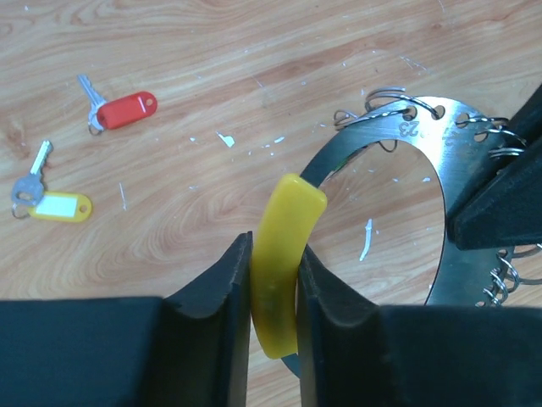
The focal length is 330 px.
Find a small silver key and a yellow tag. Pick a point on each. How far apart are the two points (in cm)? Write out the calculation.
Small silver key: pixel (27, 192), depth ≈ 25.5 cm
Yellow tag: pixel (61, 207), depth ≈ 25.4 cm
Offset in the image plane ≈ 2.9 cm
Depth offset = 25.5 - 25.4 = 0.1 cm
Distance = sqrt(offset in the image plane^2 + depth offset^2) = sqrt(2.9^2 + 0.1^2) = 2.9 cm
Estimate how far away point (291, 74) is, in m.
0.280
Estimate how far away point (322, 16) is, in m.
0.289
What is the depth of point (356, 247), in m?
0.261
